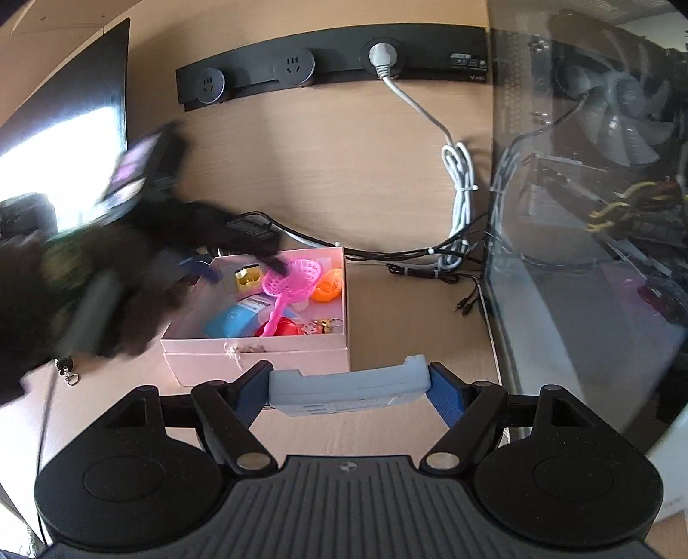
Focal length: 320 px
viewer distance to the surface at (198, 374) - 12.2 inches
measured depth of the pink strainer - 16.5 inches
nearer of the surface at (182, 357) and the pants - can't see any pants
